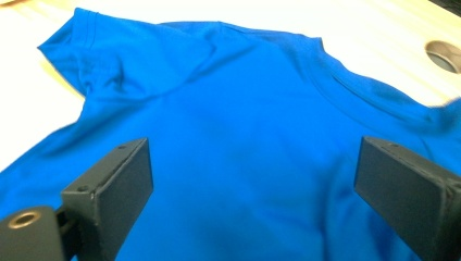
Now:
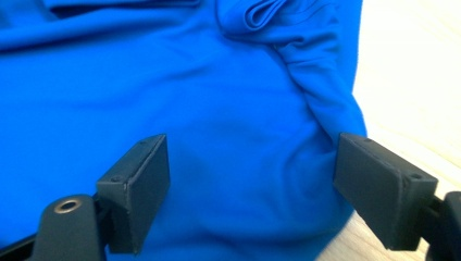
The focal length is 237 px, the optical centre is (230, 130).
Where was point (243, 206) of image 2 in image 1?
out of view
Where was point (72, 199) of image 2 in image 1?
on the gripper
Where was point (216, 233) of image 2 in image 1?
out of view
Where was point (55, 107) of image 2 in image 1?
out of view
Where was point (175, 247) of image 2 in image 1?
out of view
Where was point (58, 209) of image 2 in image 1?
on the gripper
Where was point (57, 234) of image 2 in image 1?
on the gripper
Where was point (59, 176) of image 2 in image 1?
out of view
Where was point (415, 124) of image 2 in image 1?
out of view
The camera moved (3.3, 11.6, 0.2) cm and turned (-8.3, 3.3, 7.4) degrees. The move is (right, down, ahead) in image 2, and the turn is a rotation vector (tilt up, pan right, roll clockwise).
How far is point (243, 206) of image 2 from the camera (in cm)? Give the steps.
In image 1: out of view, so can't triangulate
Depth by eye ≈ 9.7 cm
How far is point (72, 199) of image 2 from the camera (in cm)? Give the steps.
In image 1: it moves with the camera, so can't triangulate
Depth by eye ≈ 5.9 cm
